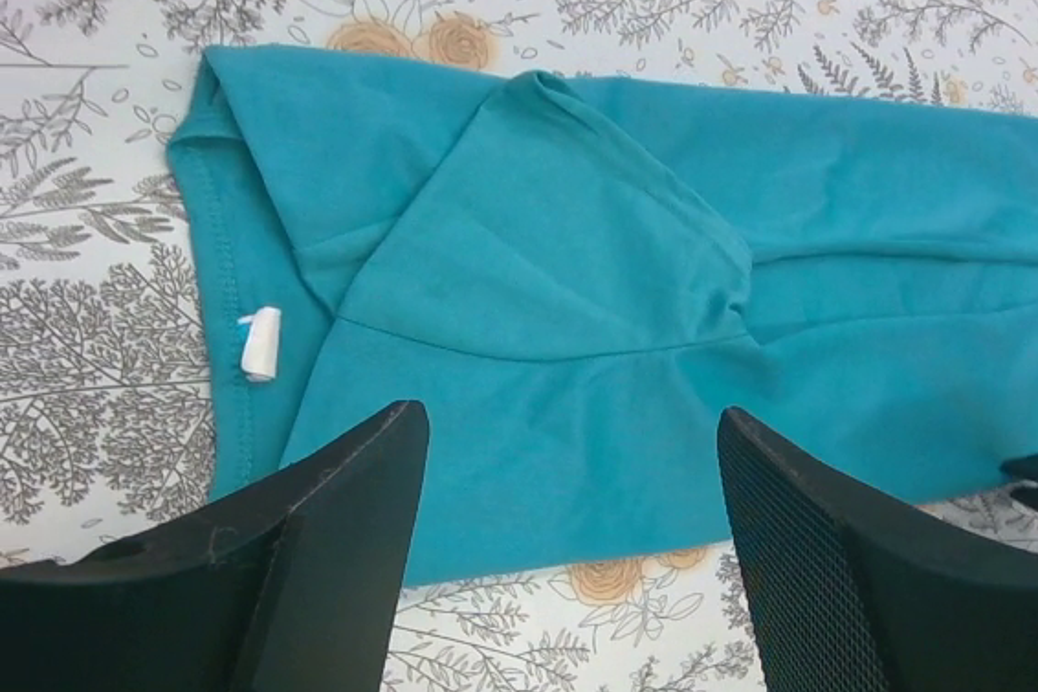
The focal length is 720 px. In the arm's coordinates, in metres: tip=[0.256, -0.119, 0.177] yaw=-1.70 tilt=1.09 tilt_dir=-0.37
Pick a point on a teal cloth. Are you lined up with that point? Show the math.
Teal cloth: at (584, 265)
Going straight down, the gripper lands at: (406, 436)
Gap right in the picture ≈ 0.069 m
Gap up in the picture ≈ 0.074 m
Picture right, in the arm's axes = (cos(yaw), sin(yaw)) = (cos(-1.70), sin(-1.70)) = (-0.129, -0.992)
Picture up, in the arm's axes = (-sin(yaw), cos(yaw)) = (0.992, -0.129)
Move = gap right · picture right + gap up · picture up = 0.069 · (-0.129, -0.992) + 0.074 · (0.992, -0.129) = (0.065, -0.078) m
New position = tip + move = (0.256, -0.119) + (0.065, -0.078) = (0.321, -0.197) m
Length of the move = √(0.065² + (-0.078)²) = 0.102 m
Lined up (within 0.02 m)? 0.102 ≥ 0.02, so no
